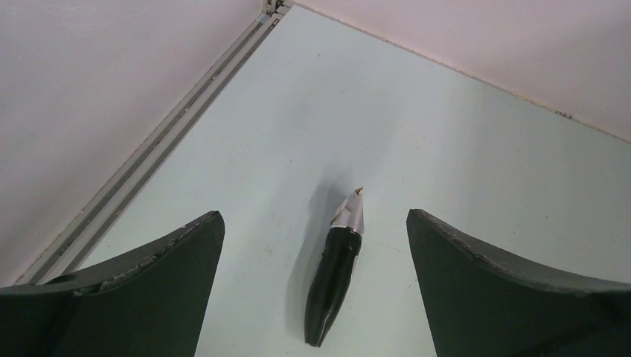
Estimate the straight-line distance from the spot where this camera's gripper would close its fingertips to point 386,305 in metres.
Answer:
0.26

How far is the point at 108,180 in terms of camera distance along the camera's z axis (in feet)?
1.39

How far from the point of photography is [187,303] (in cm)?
10.8

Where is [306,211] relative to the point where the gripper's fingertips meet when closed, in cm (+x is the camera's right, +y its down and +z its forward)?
(-1.3, 2.2, 25.7)

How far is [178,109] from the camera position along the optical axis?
0.49 meters

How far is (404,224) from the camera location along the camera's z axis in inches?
16.64

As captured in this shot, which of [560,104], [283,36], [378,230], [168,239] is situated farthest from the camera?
[560,104]

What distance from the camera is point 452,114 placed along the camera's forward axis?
54.6 cm

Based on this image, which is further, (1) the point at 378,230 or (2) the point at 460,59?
(2) the point at 460,59

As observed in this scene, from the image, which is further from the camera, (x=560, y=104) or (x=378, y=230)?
(x=560, y=104)

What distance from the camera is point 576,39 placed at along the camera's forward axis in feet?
1.70

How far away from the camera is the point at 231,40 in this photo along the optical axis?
1.905 ft

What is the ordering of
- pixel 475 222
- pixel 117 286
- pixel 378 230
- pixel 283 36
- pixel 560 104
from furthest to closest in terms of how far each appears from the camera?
pixel 560 104 → pixel 283 36 → pixel 475 222 → pixel 378 230 → pixel 117 286

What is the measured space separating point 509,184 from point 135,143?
556 mm

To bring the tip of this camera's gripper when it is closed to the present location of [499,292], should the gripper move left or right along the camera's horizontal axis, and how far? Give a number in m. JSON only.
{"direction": "right", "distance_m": 0.044}

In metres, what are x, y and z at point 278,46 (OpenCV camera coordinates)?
(-0.068, -0.229, 0.553)

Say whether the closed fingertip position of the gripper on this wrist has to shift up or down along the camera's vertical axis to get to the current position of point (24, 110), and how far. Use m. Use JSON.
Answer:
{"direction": "up", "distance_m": 0.081}

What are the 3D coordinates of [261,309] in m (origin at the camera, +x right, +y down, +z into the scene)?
(-0.060, 0.139, 0.340)

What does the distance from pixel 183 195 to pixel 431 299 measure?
13.29 inches

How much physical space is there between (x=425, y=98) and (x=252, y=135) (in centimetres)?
30.7

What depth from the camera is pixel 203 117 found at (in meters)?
0.45

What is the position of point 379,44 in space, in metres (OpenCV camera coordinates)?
(0.118, -0.256, 0.606)

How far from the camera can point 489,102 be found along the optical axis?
0.58 metres

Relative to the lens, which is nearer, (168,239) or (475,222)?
(168,239)

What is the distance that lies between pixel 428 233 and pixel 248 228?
0.952ft

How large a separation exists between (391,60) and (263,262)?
17.01 inches

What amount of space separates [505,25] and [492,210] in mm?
324
